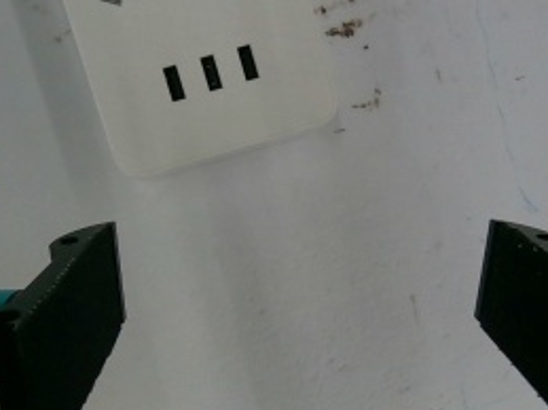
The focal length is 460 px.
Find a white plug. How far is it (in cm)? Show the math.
Position in the image: (199, 36)
Edges: (88, 75), (311, 11)
Span in pixels = sqrt((311 - 88)^2 + (75 - 11)^2) = 232 px
Physical span: about 8.3 cm
Distance from the camera = focal length * physical span / span in pixels = 460 * 8.3 / 232 = 16.5 cm
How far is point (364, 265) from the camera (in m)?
0.202
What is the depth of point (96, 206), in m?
0.192
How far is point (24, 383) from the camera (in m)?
0.063
